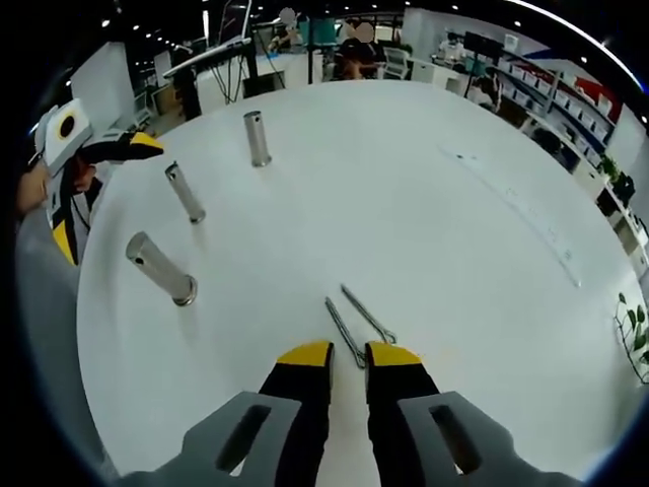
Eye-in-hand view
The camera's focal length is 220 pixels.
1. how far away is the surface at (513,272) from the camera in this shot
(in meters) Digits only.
0.155
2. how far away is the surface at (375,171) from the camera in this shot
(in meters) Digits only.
0.224
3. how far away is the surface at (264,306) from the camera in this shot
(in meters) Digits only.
0.136
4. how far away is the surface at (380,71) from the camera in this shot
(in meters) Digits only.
1.785
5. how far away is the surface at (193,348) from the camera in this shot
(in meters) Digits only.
0.113
